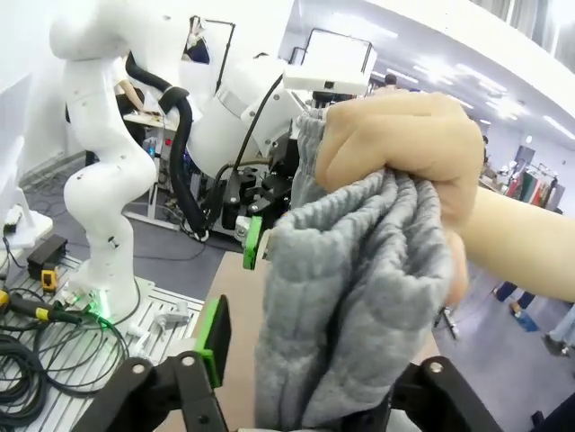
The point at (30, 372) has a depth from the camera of 48 centimeters.
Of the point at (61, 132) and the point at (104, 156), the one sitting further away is the point at (61, 132).
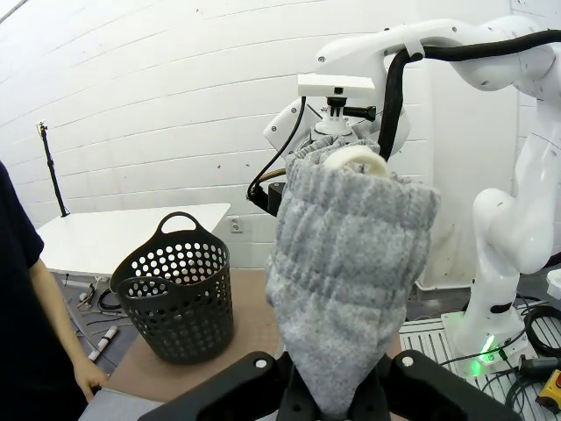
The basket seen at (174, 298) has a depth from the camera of 49 centimeters.
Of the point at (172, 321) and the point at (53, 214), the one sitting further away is the point at (53, 214).
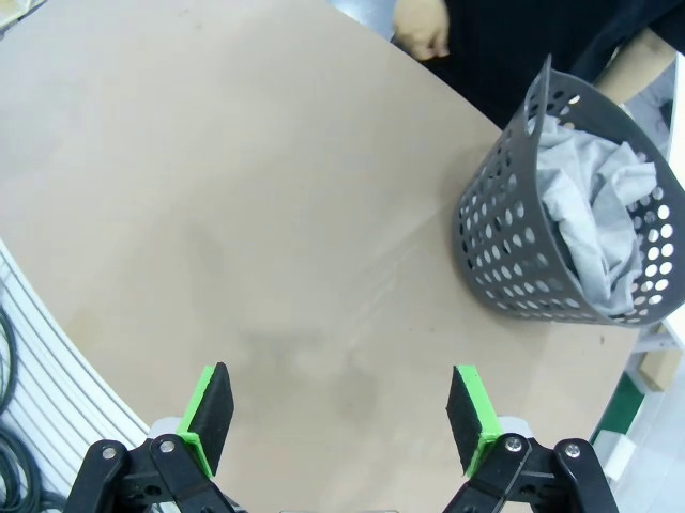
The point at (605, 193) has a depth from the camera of 34 centimeters.
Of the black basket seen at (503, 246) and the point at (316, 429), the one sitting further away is the point at (316, 429).
